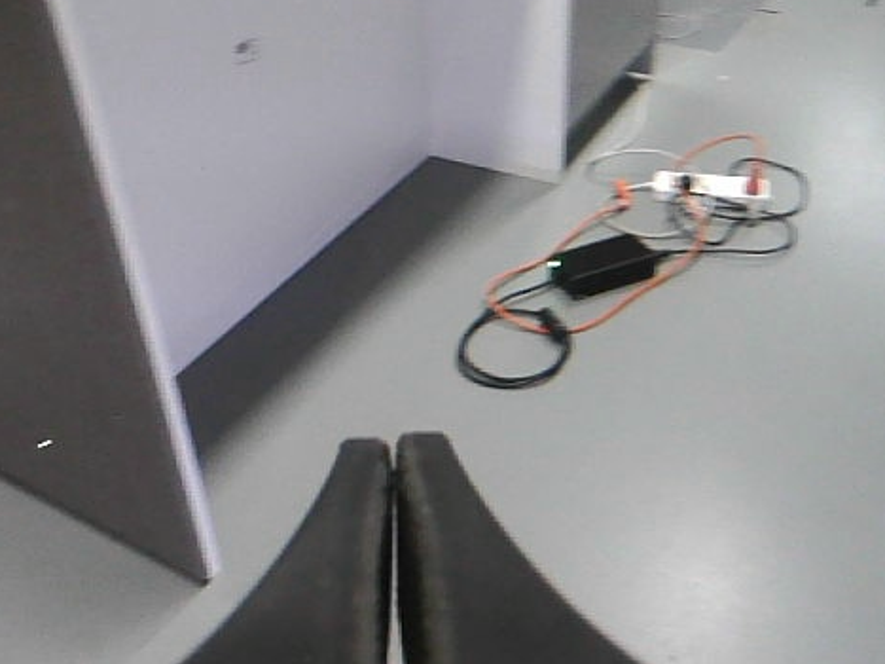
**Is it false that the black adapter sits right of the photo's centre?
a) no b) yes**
a

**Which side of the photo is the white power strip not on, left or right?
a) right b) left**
b

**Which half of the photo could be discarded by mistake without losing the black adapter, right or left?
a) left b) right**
a

